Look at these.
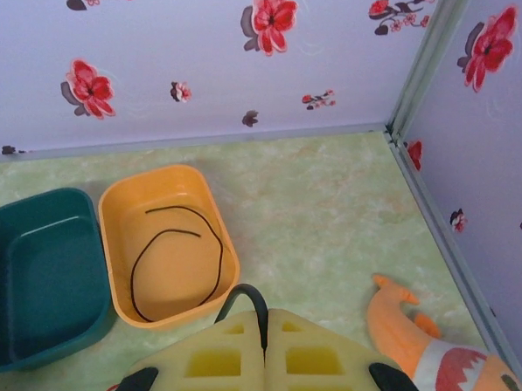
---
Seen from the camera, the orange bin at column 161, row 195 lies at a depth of 57.7 cm.
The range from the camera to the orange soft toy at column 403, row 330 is 40.8 cm.
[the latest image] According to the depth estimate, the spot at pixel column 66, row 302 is 47.5 cm from the camera.
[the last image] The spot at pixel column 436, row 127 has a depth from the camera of 62.8 cm.
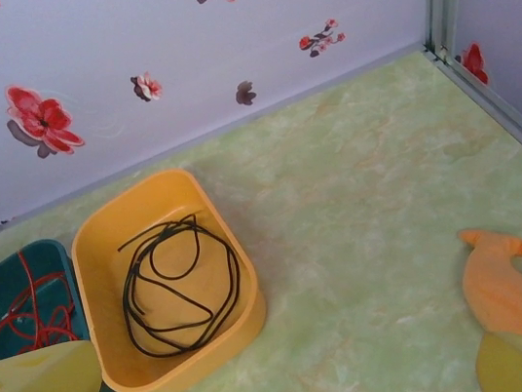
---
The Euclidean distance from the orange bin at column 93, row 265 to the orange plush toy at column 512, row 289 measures 42.7 cm.
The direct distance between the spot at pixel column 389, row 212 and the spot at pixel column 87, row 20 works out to 43.2 cm.
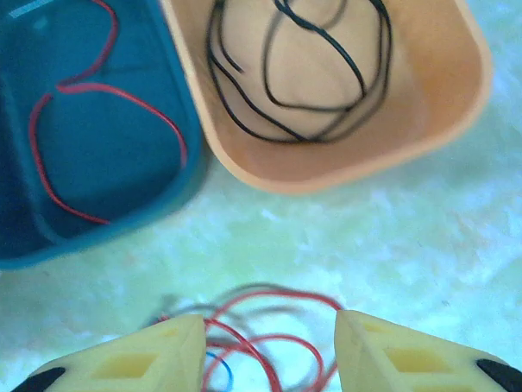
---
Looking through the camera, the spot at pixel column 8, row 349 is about 24.5 cm away.
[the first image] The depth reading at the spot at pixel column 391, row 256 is 53.2 cm.
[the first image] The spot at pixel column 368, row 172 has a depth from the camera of 63.3 cm.
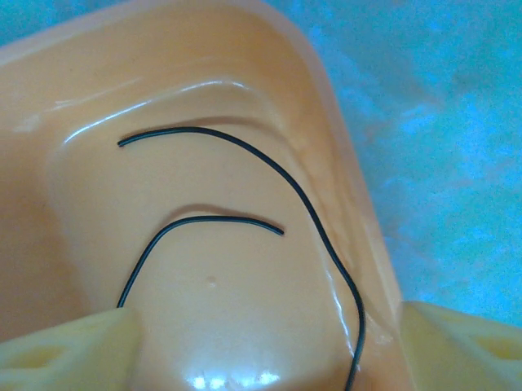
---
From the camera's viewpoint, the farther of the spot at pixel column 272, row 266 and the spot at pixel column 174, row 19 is the spot at pixel column 272, row 266.
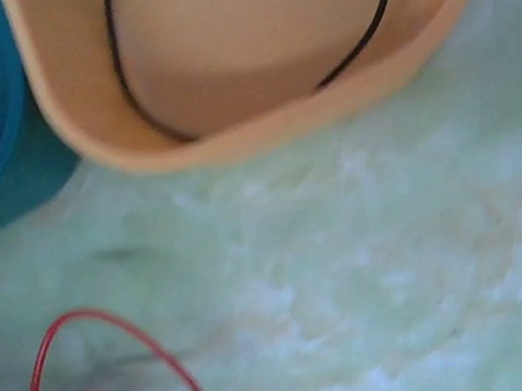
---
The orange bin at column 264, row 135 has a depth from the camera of 19.3 cm.
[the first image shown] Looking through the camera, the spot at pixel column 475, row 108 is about 52.7 cm away.
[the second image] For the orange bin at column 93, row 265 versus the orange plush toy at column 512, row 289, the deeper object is the orange bin.
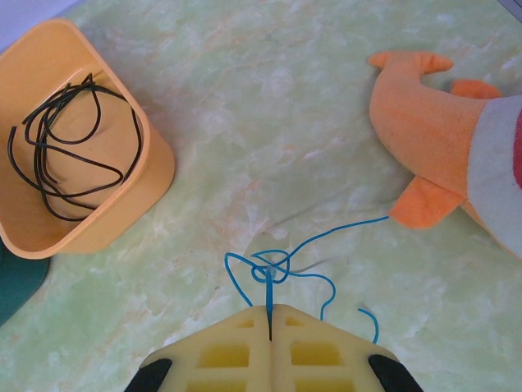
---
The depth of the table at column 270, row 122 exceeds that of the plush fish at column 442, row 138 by 11.2 cm.
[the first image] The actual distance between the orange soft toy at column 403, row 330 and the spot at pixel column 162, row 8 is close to 55.0 cm.
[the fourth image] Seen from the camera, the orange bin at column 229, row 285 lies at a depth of 18.1 cm.
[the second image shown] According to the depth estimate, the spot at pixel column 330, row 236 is 41.8 cm from the camera.
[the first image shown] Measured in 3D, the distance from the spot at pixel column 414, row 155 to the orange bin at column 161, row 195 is 51.3 cm.
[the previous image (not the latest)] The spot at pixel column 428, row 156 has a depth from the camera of 24.0 cm.
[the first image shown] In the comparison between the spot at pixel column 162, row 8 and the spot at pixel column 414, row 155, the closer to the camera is the spot at pixel column 162, row 8.
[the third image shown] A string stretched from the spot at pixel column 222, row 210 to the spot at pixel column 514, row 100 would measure 22.8 cm.
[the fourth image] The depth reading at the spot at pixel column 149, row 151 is 17.4 cm.
